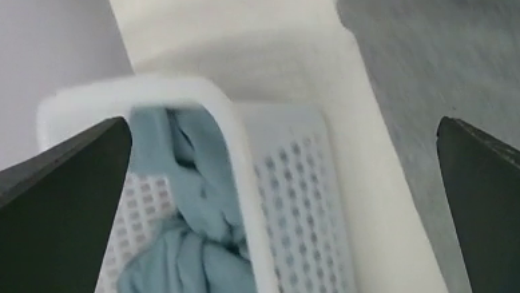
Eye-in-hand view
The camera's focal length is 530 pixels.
Q: Gripper needs to go left or right to reach the basket @ x=305, y=209?
A: My answer: right.
Q: Determine the axial distance between the fingertips and the basket @ x=305, y=209.
A: About 0.045 m along the axis.
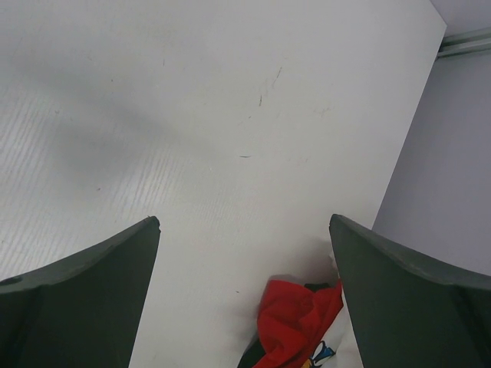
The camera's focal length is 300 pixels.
Q: Gripper needs to go left or right to reach the red tee @ x=295, y=313?
A: My answer: right.
Q: Determine the axial distance between the fingertips and the red tee @ x=295, y=313.
A: About 0.037 m along the axis.
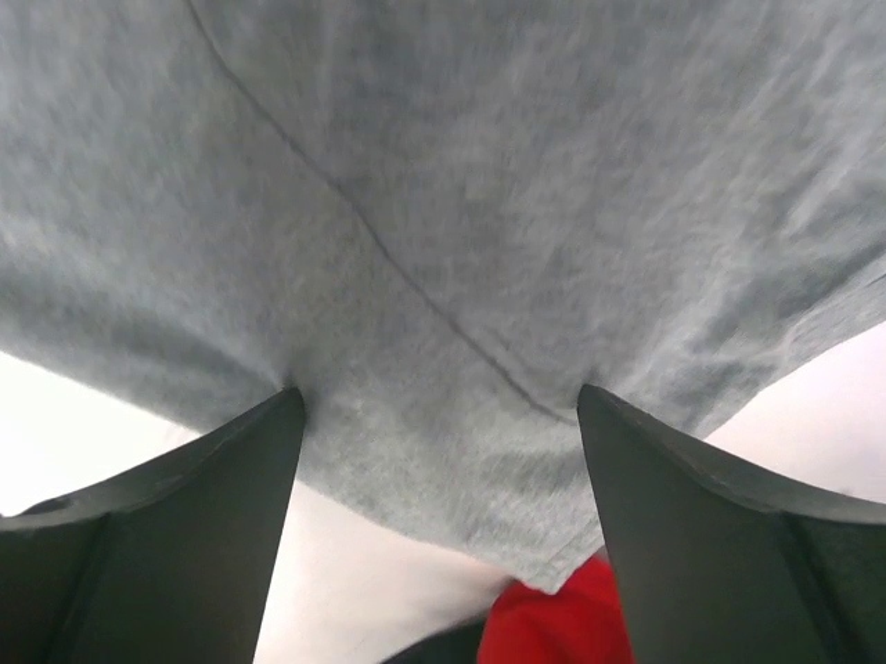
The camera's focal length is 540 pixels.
Q: Determine the axial distance between the fingertips and the grey cloth @ x=457, y=208.
A: About 0.019 m along the axis.
